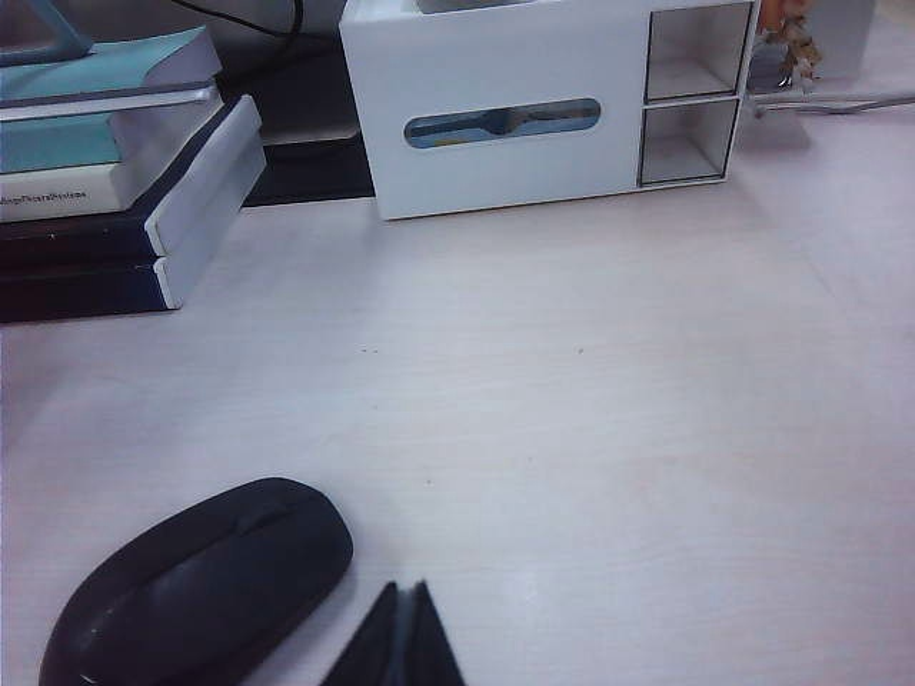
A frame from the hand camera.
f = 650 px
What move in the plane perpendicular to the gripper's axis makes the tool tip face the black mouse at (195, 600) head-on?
72 mm to the left; 85 mm down.
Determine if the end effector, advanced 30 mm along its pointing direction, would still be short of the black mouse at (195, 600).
Yes.
